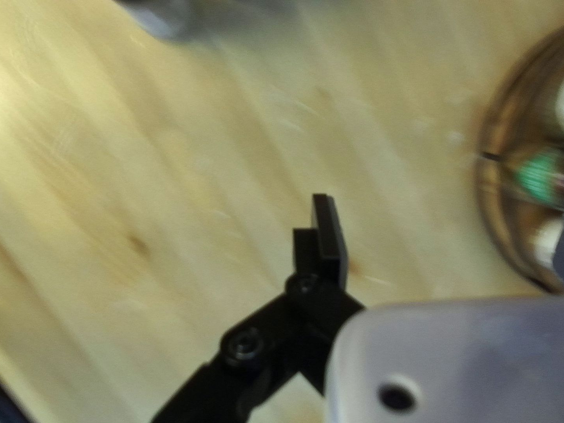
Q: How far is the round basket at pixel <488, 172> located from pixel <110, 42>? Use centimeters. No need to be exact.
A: 31
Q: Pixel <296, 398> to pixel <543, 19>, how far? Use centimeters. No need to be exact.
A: 38
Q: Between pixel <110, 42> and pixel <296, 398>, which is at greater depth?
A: pixel <296, 398>
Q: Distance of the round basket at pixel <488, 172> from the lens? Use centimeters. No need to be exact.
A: 33
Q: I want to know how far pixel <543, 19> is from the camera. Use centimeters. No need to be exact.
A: 33
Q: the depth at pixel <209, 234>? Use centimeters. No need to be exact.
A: 34
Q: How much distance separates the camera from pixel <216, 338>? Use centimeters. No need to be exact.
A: 35
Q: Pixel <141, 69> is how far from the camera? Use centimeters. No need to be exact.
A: 31
